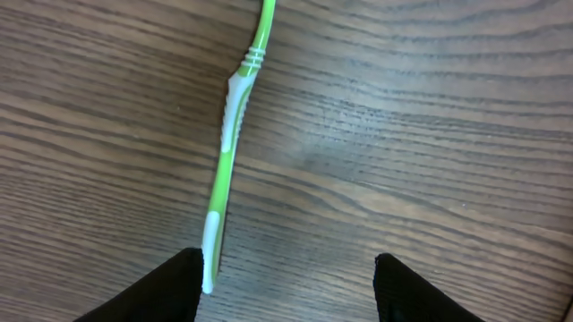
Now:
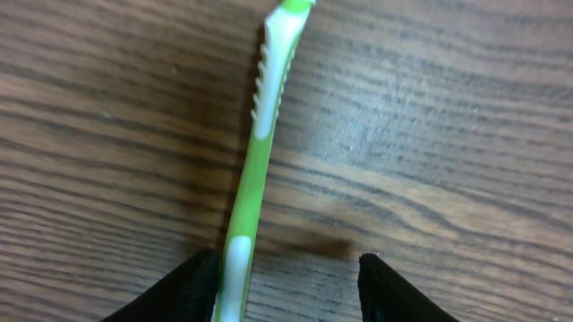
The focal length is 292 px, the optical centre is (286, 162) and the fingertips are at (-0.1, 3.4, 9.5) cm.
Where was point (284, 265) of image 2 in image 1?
[250, 232]
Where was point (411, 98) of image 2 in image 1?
[333, 125]
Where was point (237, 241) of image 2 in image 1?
[211, 214]
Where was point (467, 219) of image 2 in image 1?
[373, 204]
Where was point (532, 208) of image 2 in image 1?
[418, 197]
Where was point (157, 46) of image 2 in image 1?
[167, 93]
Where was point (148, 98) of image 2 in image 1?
[162, 126]
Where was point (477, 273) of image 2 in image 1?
[382, 239]
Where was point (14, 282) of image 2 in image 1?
[83, 240]
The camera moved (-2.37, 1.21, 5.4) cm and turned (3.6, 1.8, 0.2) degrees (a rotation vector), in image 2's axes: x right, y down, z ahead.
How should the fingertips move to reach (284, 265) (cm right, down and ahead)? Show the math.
Match in image 1: (250, 232)
Lens distortion: small
With the camera's turn undone = (250, 232) rotated by (-3.6, -1.8, -0.2) degrees = (240, 252)
Disparity in x = 240 - 284 = -44 px
Pixels from centre = 240 - 286 = -46 px
Depth = (focal length · move right - pixels from centre · move ahead) / disparity = (292 · (-2.37) - (-46) · 5.4) / (-44) = (-692.04 - (-248.4)) / (-44) = -443.64 / (-44) = 10.1 cm
Right of the camera = (x - centre x) · depth / focal length = (284 - 286) · 10.1 / 292 = -0.1 cm
Down from the camera = (y - centre y) · depth / focal length = (265 - 162) · 10.1 / 292 = 3.6 cm
Offset = (right, down, depth) - fingertips = (-0.1, 3.6, 10.1) - (-0.1, 3.4, 9.5) = (0.0, 0.2, 0.6) cm
Between the fingers? yes
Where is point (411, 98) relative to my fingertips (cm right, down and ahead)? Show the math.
Match in image 1: (333, 125)
Lens distortion: small
With the camera's turn undone = (333, 125) rotated by (-3.6, -1.8, -0.2) degrees = (323, 143)
Disparity in x = 323 - 411 = -88 px
Pixels from centre = 323 - 286 = 37 px
Depth = (focal length · move right - pixels from centre · move ahead) / disparity = (292 · (-2.37) - 37 · 5.4) / (-88) = (-692.04 - 199.8) / (-88) = -891.84 / (-88) = 10.1 cm
Right of the camera = (x - centre x) · depth / focal length = (411 - 286) · 10.1 / 292 = 4.3 cm
Down from the camera = (y - centre y) · depth / focal length = (98 - 162) · 10.1 / 292 = -2.2 cm
Offset = (right, down, depth) - fingertips = (4.3, -2.2, 10.1) - (-0.1, 3.4, 9.5) = (4.4, -5.6, 0.6) cm
Between the fingers? no
